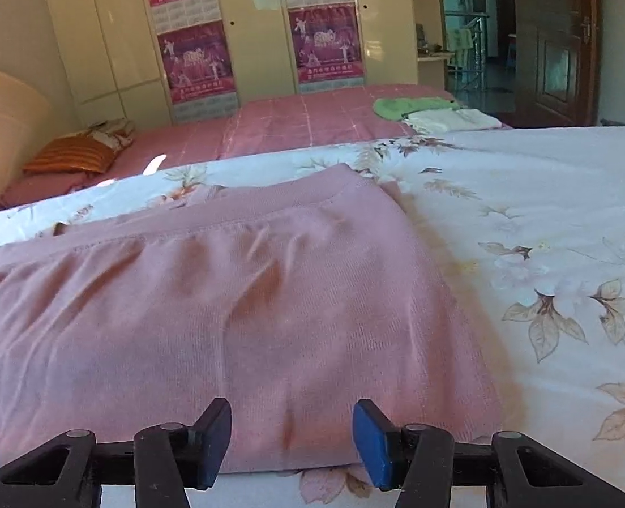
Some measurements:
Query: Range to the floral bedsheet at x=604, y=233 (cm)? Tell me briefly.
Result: The depth of the floral bedsheet at x=604, y=233 is 29.0 centimetres.
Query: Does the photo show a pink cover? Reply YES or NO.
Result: YES
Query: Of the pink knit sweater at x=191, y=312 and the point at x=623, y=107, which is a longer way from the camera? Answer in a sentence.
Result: Of the pink knit sweater at x=191, y=312 and the point at x=623, y=107, the more distant from the viewpoint is the point at x=623, y=107.
